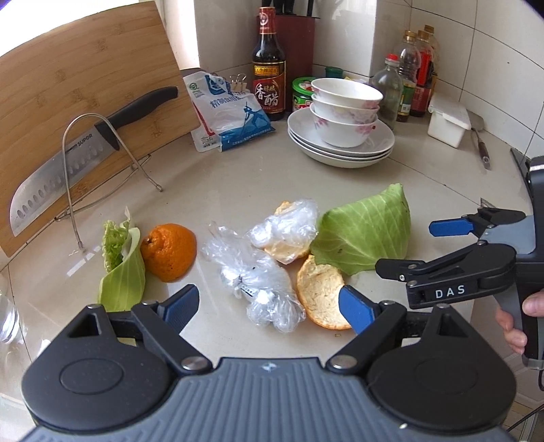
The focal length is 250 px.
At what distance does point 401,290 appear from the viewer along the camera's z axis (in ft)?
0.777

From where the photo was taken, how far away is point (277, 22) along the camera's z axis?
374mm

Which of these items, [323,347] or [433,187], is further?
[433,187]

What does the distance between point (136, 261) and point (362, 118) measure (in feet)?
1.110

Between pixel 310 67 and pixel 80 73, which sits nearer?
pixel 80 73

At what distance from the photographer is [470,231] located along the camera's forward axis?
8.14 inches

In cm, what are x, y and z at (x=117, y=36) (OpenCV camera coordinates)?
(-21.7, -27.6, 23.4)

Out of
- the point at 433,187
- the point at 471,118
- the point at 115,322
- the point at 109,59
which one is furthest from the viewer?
the point at 471,118

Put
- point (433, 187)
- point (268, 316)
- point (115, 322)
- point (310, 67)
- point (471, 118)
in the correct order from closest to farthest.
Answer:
point (115, 322) < point (268, 316) < point (433, 187) < point (310, 67) < point (471, 118)

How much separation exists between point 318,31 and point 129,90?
1.427ft

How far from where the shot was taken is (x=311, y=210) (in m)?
0.243

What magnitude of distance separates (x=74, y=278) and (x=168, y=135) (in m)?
0.242

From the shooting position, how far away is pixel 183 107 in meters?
0.346

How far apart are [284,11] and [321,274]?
0.566m

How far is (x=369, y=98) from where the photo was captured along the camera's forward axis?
340mm

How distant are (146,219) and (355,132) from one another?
1.038ft

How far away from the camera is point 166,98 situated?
30.4 centimetres

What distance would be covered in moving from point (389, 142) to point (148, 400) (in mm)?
423

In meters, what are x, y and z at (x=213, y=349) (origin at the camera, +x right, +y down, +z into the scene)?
(-0.049, 0.106, 0.201)

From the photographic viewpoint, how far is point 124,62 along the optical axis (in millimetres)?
257

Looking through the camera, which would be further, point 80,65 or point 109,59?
point 109,59

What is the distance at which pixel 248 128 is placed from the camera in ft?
1.360

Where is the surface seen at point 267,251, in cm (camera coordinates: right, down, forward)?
(-0.2, 2.2, 25.1)
